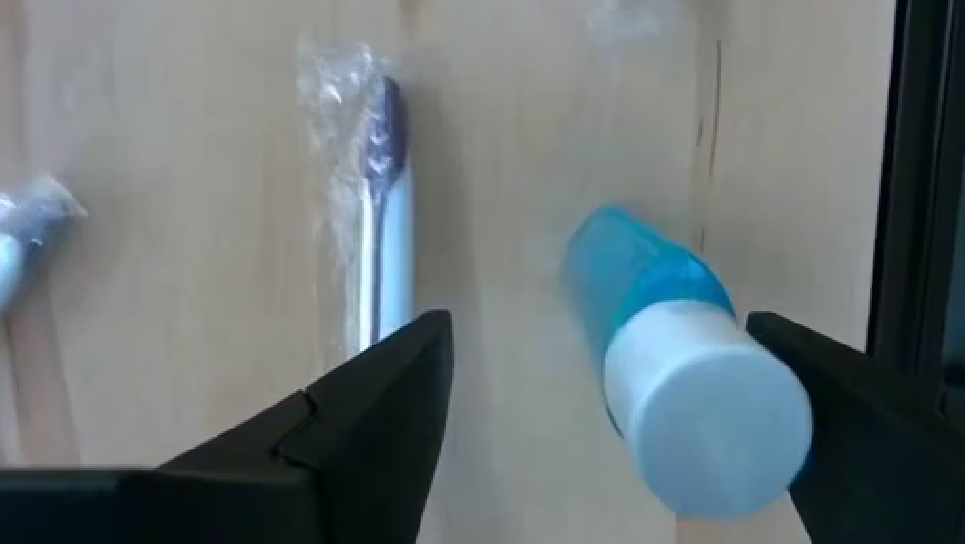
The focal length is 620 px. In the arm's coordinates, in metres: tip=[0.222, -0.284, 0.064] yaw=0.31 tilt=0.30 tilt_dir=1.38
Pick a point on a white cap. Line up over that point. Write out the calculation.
White cap: pixel (679, 373)
Spot straight below the gripper: (599, 343)
Offset right in the picture ~ 0.001 m
Offset up in the picture ~ 0.006 m (as if seen from straight overhead; perspective puts the point's pixel below the landing spot)
Picture right, in the arm's axes = (cos(yaw), sin(yaw)) = (cos(0.31), sin(0.31)) = (0.952, 0.305)
Picture up, in the arm's axes = (-sin(yaw), cos(yaw)) = (-0.305, 0.952)
Move = offset right * picture right + offset up * picture up = 0.001 * (0.952, 0.305) + 0.006 * (-0.305, 0.952) = (-0.001, 0.006) m
New position = tip + move = (0.222, -0.284) + (-0.001, 0.006) = (0.221, -0.278) m
Distance to move = sqrt((-0.001)**2 + 0.006**2) = 0.006 m
Lined up to begin with (within 0.02 m)? 0.006 < 0.02, so yes
